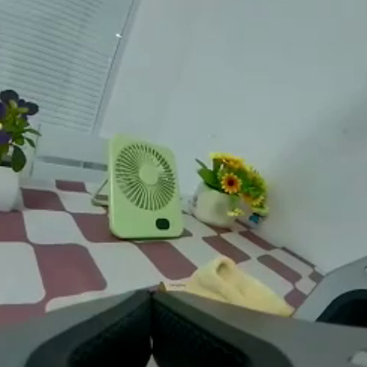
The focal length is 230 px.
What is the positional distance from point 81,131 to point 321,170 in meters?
0.757

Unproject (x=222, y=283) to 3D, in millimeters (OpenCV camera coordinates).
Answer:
(27, 67, 146)

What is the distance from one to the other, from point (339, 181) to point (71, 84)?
0.834 m

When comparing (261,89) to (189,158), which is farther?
(189,158)

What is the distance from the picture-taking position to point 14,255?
0.185 meters

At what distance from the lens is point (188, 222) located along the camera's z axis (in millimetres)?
472

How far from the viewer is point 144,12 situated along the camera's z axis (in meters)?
0.731

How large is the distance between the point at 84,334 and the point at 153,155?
1.104 ft

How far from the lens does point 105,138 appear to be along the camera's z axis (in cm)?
81.7

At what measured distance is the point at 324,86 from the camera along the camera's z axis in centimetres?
49.4

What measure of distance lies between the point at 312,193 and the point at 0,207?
0.596 metres

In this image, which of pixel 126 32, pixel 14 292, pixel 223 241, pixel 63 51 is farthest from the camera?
pixel 126 32

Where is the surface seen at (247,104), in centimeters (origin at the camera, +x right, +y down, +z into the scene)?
(19.4, -23.3, 64.9)

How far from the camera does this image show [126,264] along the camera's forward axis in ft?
0.828

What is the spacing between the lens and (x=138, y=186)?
1.102ft

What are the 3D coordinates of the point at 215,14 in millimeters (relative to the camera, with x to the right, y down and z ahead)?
(142, -665, 777)

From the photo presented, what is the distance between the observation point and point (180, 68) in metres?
0.901

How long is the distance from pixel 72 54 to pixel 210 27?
532 mm

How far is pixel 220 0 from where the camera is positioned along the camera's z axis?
76.0 cm

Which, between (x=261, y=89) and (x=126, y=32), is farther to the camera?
(x=126, y=32)

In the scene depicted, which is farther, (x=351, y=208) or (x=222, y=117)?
(x=222, y=117)

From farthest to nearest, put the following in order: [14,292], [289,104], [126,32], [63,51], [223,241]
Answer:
1. [126,32]
2. [63,51]
3. [289,104]
4. [223,241]
5. [14,292]

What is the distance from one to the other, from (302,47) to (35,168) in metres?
0.883
